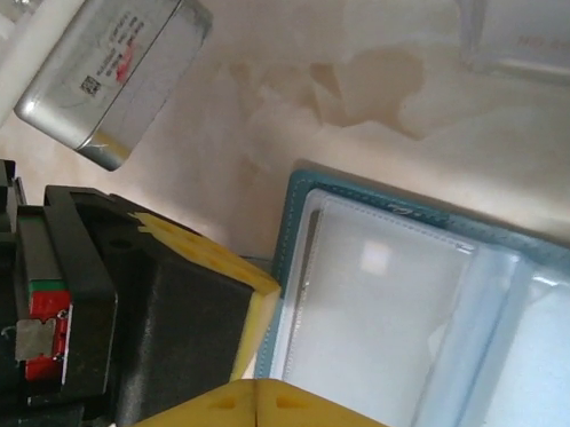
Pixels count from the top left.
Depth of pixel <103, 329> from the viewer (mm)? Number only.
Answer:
85
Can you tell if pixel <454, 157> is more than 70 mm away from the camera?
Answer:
Yes
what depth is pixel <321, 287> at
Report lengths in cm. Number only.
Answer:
17
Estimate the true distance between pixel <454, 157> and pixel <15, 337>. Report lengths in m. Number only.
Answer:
0.13
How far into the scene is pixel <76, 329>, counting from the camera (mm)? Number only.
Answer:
81
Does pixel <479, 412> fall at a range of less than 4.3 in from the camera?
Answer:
No
